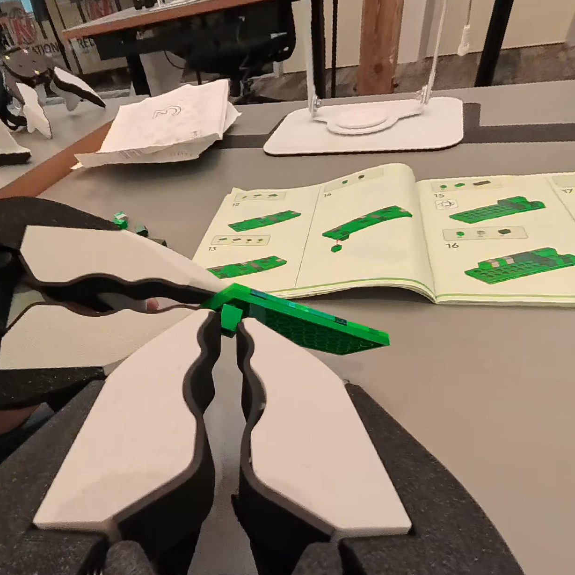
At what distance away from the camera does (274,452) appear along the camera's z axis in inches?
2.84

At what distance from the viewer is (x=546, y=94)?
55.7 centimetres

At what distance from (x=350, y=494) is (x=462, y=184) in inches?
14.88

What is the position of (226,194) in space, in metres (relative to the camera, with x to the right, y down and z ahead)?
(-0.072, -0.098, 0.438)

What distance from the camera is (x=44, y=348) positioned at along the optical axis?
0.427ft

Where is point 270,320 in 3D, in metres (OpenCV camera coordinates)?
(-0.009, 0.016, 0.165)

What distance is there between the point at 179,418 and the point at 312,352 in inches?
6.77

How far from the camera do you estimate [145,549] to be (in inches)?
2.29

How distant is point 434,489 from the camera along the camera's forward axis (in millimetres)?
69

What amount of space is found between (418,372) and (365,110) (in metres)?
0.441

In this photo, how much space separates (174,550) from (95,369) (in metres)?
0.094

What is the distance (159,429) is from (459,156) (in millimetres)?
449

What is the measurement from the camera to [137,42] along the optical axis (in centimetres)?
185.9

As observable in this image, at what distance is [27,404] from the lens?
0.409ft

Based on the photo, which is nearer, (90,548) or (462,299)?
(90,548)

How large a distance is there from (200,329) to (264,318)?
5.1 centimetres

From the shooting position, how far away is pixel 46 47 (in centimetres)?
419.2

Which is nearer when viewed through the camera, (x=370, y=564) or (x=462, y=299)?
(x=370, y=564)

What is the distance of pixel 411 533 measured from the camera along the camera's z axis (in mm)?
61

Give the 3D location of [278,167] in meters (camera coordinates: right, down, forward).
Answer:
(-0.017, -0.135, 0.480)
